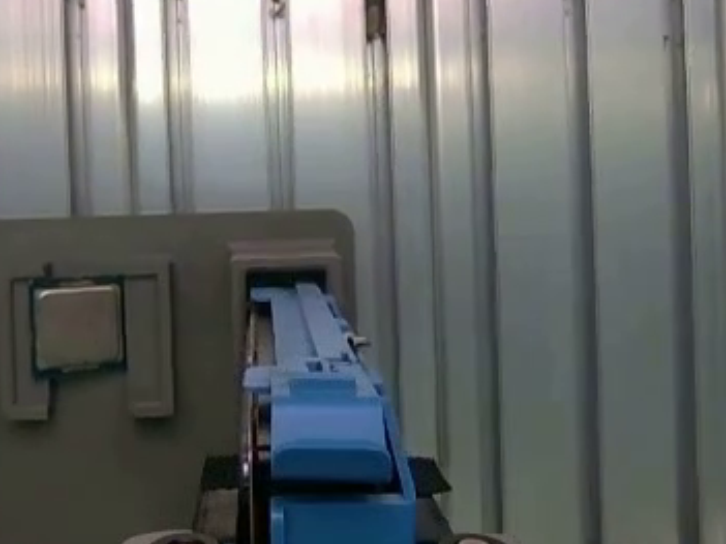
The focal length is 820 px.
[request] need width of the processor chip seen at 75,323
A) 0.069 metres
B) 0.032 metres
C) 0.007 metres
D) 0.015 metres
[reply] B)
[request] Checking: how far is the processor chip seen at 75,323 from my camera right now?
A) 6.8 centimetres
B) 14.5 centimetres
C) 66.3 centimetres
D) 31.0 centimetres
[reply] D)
